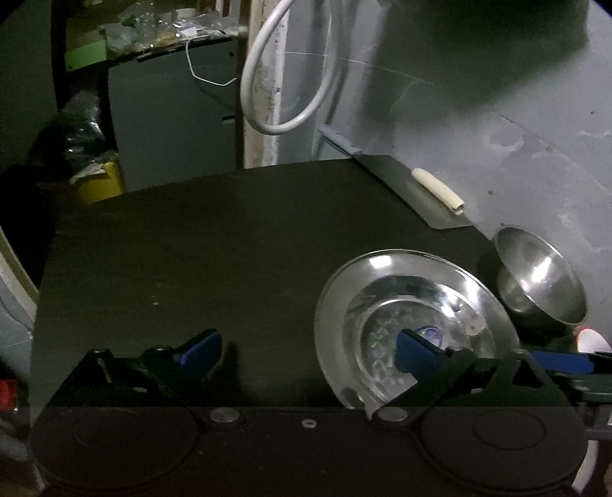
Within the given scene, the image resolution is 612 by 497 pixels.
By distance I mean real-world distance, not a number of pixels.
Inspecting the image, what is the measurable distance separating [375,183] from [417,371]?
28.9 centimetres

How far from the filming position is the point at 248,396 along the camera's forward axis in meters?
0.15

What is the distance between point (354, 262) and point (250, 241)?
0.320 ft

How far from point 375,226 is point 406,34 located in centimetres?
30.8

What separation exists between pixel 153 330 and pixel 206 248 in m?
0.09

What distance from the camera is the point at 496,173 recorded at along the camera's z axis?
0.903 ft

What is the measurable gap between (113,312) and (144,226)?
10.4cm

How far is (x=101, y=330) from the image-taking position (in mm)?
165

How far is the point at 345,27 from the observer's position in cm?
40.0

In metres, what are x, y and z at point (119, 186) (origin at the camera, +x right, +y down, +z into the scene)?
(-0.961, -0.383, 1.165)

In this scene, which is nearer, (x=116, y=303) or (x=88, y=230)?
(x=116, y=303)

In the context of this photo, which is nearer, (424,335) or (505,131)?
(424,335)

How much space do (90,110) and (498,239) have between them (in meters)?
1.65

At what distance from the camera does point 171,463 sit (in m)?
0.04

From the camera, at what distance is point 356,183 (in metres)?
0.35

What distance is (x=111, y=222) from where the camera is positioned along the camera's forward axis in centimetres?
24.9

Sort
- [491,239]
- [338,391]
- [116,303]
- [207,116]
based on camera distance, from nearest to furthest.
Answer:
[338,391]
[116,303]
[491,239]
[207,116]

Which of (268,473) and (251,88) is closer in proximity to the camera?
(268,473)

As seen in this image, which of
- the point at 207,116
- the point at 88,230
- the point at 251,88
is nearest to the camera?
the point at 88,230

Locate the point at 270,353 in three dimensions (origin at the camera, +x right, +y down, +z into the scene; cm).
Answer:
(-2.6, 5.8, 17.8)

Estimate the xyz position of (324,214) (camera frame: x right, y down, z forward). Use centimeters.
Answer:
(1.4, -5.0, 29.3)

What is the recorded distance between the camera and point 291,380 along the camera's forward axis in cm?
16.6

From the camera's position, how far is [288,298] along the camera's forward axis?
8.34 inches
